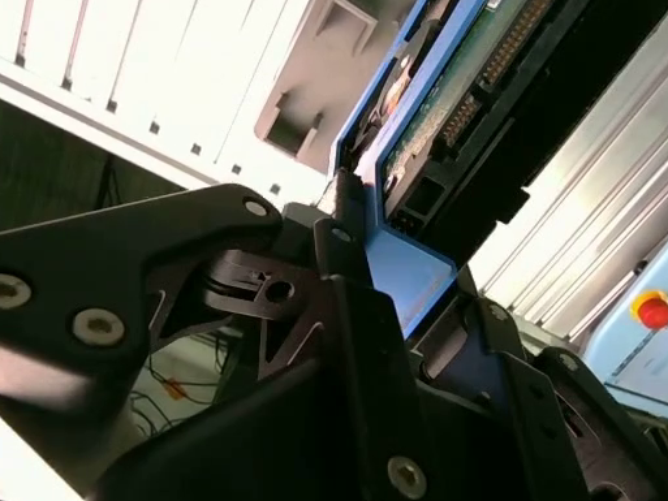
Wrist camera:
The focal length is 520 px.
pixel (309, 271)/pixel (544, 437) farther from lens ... Pixel (309, 271).
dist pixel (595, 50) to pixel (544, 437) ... 8.0 cm.
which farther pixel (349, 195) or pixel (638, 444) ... Pixel (349, 195).
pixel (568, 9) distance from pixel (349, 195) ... 6.9 cm.
